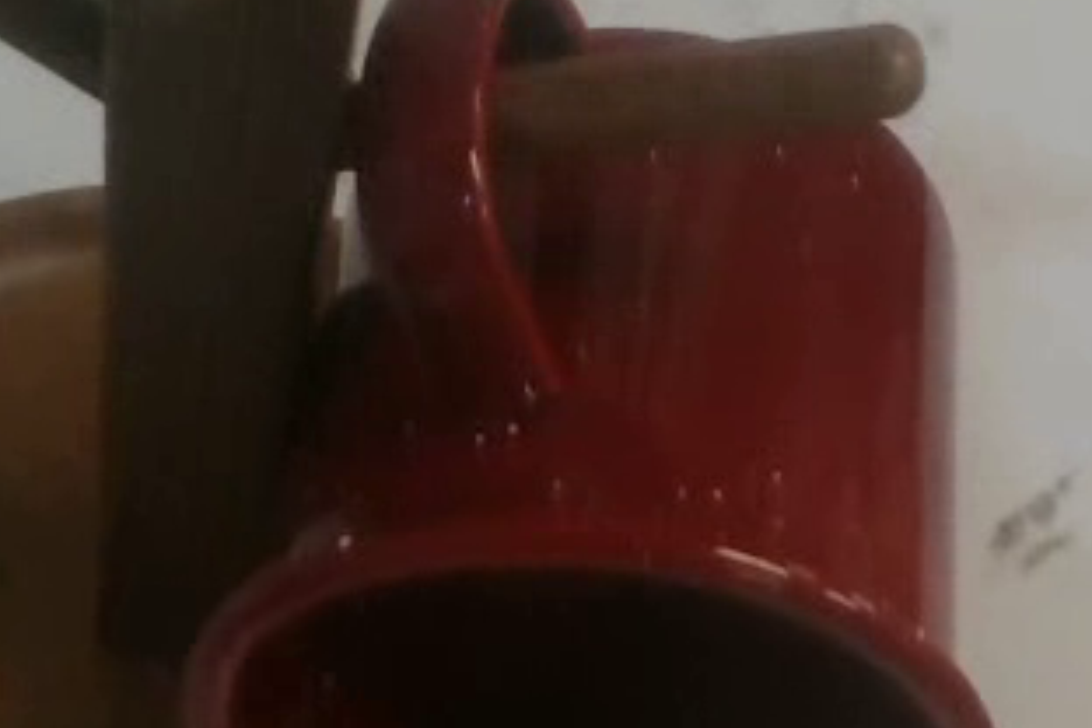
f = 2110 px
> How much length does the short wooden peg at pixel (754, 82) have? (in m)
0.045 m
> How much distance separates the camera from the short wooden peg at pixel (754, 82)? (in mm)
214 mm
